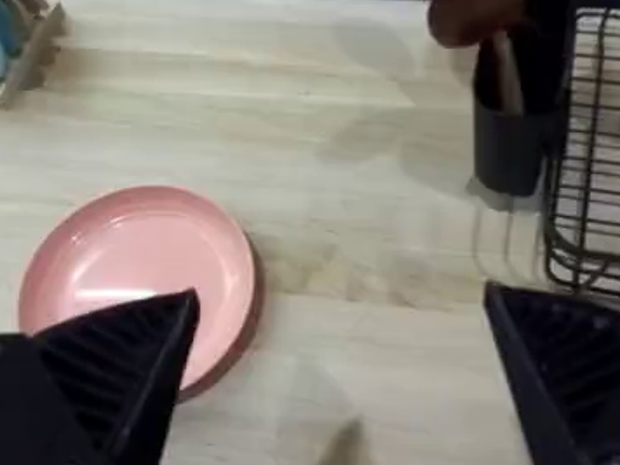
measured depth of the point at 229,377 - 18 inches
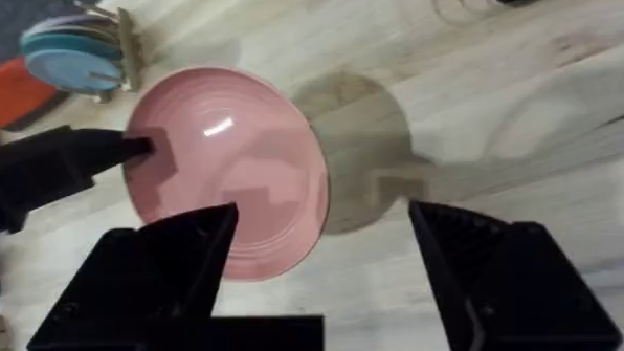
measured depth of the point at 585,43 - 13 inches
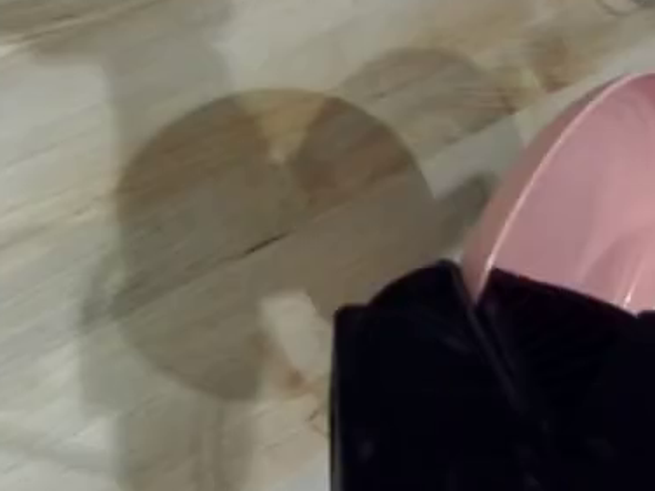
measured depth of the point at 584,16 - 17 inches
